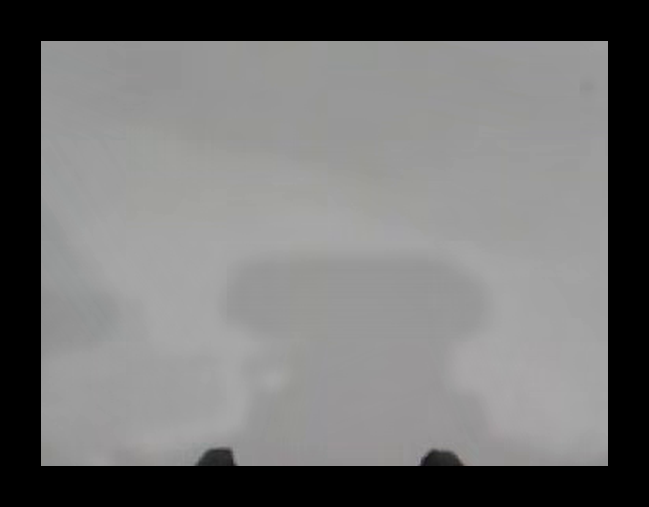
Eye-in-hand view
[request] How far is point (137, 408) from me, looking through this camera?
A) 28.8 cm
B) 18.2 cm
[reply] A) 28.8 cm
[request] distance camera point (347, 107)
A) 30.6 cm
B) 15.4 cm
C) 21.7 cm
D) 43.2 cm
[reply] A) 30.6 cm
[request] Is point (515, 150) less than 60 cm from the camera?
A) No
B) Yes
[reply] B) Yes
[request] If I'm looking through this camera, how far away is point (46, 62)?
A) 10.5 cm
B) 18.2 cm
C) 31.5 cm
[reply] C) 31.5 cm
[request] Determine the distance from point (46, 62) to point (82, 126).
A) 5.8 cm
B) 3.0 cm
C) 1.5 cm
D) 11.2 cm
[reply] B) 3.0 cm
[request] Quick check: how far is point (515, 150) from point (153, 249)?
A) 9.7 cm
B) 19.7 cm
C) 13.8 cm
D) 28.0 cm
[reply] C) 13.8 cm
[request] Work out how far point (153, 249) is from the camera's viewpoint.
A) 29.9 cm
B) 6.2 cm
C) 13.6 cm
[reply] A) 29.9 cm
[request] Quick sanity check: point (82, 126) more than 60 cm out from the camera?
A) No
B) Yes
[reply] A) No
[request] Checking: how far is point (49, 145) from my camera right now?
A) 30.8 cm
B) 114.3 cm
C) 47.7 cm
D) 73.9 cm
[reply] A) 30.8 cm
